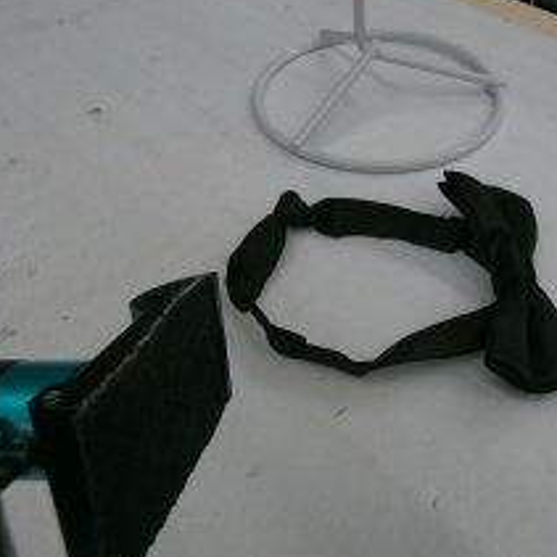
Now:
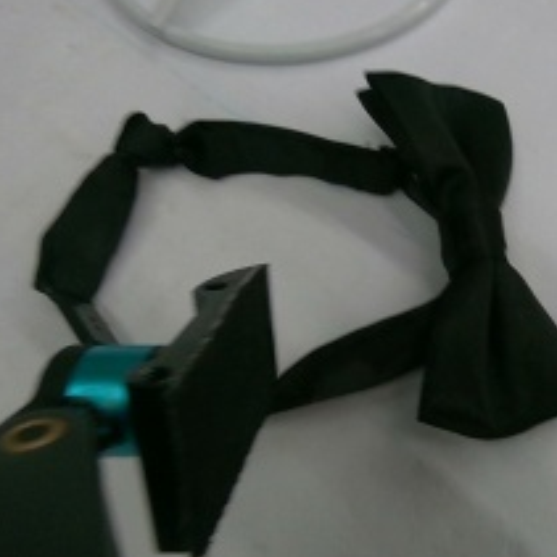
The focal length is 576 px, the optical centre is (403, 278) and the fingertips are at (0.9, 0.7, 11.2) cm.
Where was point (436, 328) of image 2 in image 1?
[493, 321]
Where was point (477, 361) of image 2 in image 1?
[520, 339]
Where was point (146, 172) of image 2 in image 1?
[290, 230]
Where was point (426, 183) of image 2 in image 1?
[482, 239]
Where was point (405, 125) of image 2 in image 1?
[469, 201]
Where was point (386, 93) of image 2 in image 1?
[458, 183]
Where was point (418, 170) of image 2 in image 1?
[477, 230]
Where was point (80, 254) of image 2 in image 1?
[252, 272]
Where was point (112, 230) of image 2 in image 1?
[271, 261]
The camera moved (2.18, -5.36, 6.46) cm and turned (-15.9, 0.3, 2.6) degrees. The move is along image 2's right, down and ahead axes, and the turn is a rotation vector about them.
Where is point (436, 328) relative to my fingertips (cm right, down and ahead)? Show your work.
Match in image 1: (493, 321)
Lens distortion: small
Without the rotation = (493, 321) rotated by (15.9, -0.3, -2.6) degrees = (490, 155)
Disparity in y = 155 − 328 = -173 px
Pixels from centre = 155 − 278 = -123 px
Depth = (focal length × move down − pixels from centre × move ahead) ÷ disparity = (576 × (-5.36) − (-123) × 6.46) ÷ (-173) = (-3087.36 − (-794.58)) ÷ (-173) = -2292.78 ÷ (-173) = 13.3 cm
Right of the camera = (x − centre x) × depth ÷ focal length = (436 − 403) × 13.3 ÷ 576 = 0.8 cm
Down from the camera = (y − centre y) × depth ÷ focal length = (328 − 278) × 13.3 ÷ 576 = 1.2 cm
Offset = (right, down, depth) − fingertips = (0.8, 1.2, 13.3) − (0.9, 0.7, 11.2) = (-0.1, 0.5, 2.1) cm
Would closing now pinch that exact spot? no
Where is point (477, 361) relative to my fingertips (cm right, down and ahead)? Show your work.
Match in image 1: (520, 339)
Lens distortion: small
Without the rotation = (520, 339) rotated by (15.9, -0.3, -2.6) degrees = (517, 173)
Disparity in y = 173 − 361 = -188 px
Pixels from centre = 173 − 278 = -105 px
Depth = (focal length × move down − pixels from centre × move ahead) ÷ disparity = (576 × (-5.36) − (-105) × 6.46) ÷ (-188) = (-3087.36 − (-678.3)) ÷ (-188) = -2409.06 ÷ (-188) = 12.8 cm
Right of the camera = (x − centre x) × depth ÷ focal length = (477 − 403) × 12.8 ÷ 576 = 1.6 cm
Down from the camera = (y − centre y) × depth ÷ focal length = (361 − 278) × 12.8 ÷ 576 = 1.8 cm
Offset = (right, down, depth) − fingertips = (1.6, 1.8, 12.8) − (0.9, 0.7, 11.2) = (0.7, 1.1, 1.6) cm
Would closing now pinch that exact spot? maybe
